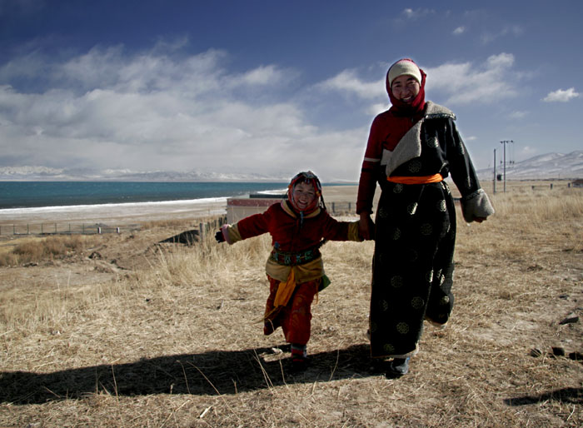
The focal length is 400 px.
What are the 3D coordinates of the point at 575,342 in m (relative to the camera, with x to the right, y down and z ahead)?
(1.98, 0.90, 2.77)

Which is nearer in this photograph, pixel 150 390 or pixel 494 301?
pixel 150 390

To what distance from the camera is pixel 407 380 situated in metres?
2.36

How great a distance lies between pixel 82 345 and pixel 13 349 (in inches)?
19.9

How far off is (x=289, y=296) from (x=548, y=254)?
15.0ft

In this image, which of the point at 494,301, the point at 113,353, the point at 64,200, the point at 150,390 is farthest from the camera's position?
the point at 64,200

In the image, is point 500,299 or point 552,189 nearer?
point 500,299

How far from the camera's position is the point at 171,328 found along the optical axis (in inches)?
139

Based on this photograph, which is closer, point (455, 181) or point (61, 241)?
point (455, 181)

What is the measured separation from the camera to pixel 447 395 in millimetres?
2172

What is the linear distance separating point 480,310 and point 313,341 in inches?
61.9

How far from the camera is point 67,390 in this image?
2408 mm

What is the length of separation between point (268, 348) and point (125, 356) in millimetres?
1063

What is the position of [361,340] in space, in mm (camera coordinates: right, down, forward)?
(539, 984, 3074)

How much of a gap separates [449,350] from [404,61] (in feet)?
6.42

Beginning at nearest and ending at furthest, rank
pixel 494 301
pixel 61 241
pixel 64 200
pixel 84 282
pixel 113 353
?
pixel 113 353 < pixel 494 301 < pixel 84 282 < pixel 61 241 < pixel 64 200

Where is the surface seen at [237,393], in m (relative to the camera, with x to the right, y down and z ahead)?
(-0.31, 1.04, 2.31)

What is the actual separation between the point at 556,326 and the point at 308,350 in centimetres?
194

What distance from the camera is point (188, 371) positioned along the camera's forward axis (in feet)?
8.71

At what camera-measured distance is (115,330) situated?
137 inches

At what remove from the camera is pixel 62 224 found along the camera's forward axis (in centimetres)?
2584

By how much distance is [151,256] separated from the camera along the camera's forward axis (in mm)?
11625

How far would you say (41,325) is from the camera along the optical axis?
354cm
